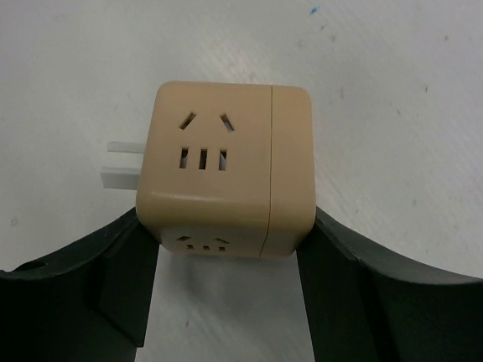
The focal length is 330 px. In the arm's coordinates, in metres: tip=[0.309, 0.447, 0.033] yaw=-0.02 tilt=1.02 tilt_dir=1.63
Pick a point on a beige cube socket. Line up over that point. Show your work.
Beige cube socket: pixel (226, 186)
Where the gripper would land: (227, 205)
Offset right in the image ≈ 0.006 m
Offset up in the image ≈ 0.005 m
Image right, in the arm's axes = (cos(yaw), sin(yaw)) = (cos(-0.02), sin(-0.02)) = (1.000, -0.020)
Image up, in the arm's axes = (-sin(yaw), cos(yaw)) = (0.020, 1.000)
Move = offset right · image right + offset up · image up = 0.006 · (1.000, -0.020) + 0.005 · (0.020, 1.000) = (0.006, 0.005) m
Target = tip + move = (0.309, 0.447) + (0.006, 0.005) = (0.315, 0.452) m
Length of the move = √(0.006² + 0.005²) = 0.008 m
Lined up already (within 0.02 m)? 0.008 < 0.02, so yes
